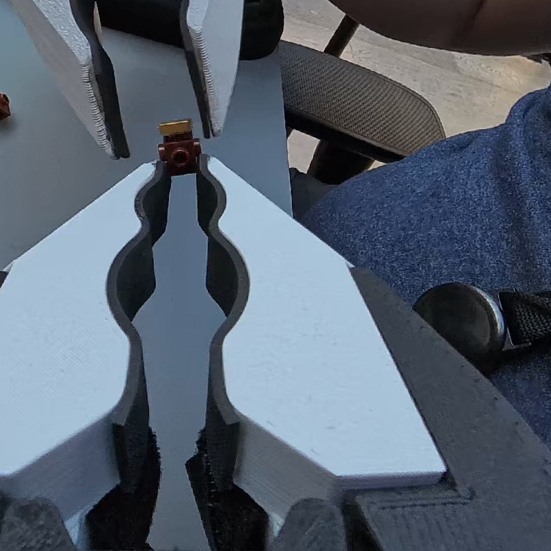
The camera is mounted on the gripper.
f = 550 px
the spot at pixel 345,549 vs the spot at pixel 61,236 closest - the spot at pixel 345,549
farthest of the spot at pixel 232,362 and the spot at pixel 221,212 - the spot at pixel 221,212
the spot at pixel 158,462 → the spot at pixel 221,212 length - 11.7 centimeters
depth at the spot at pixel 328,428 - 7.4 centimeters
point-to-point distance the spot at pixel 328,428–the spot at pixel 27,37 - 25.4 centimeters
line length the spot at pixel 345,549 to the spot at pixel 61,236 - 6.9 centimeters
